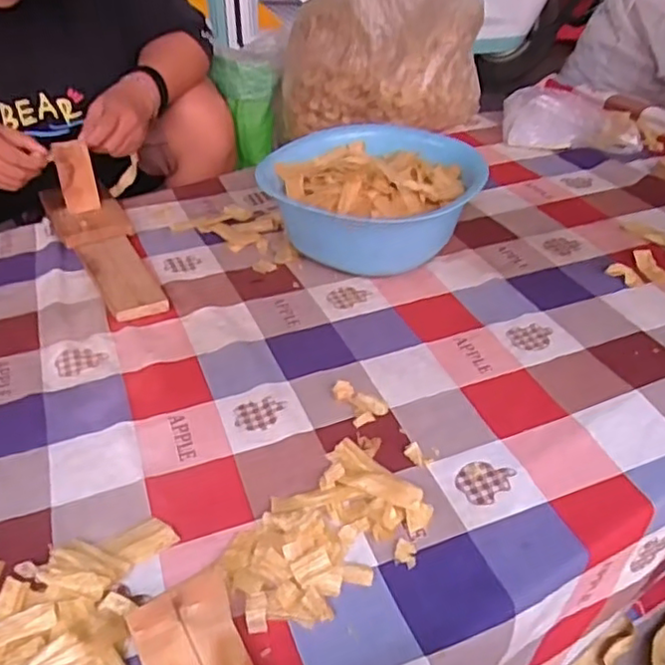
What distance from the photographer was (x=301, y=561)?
0.485m

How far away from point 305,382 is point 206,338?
13.2 centimetres

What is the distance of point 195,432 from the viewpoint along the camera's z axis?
23.75 inches

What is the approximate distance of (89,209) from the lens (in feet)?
2.810

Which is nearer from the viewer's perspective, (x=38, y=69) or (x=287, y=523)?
(x=287, y=523)

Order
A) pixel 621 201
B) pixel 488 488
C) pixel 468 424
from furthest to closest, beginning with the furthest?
1. pixel 621 201
2. pixel 468 424
3. pixel 488 488

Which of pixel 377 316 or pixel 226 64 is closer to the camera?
pixel 377 316

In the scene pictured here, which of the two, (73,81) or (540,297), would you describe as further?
(73,81)

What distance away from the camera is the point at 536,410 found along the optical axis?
2.029ft

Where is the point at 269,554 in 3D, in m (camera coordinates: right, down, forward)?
(-0.048, 0.167, 0.494)

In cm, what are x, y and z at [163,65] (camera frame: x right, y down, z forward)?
(-26.2, -41.4, 101.3)

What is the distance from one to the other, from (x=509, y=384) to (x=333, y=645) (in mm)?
314

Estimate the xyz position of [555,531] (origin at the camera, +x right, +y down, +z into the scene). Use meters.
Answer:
(0.176, 0.157, 0.516)

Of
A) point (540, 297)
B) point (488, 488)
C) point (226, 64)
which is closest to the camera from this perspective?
point (488, 488)

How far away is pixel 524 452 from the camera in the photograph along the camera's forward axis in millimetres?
575

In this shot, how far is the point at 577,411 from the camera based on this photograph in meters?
0.614

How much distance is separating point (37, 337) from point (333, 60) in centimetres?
64.8

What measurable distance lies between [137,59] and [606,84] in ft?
4.204

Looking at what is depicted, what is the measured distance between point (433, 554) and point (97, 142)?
2.279 feet

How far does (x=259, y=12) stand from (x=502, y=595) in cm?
165.5

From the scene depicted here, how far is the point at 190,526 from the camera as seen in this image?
0.521m

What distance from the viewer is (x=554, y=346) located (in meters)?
0.693

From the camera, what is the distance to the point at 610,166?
103.0cm
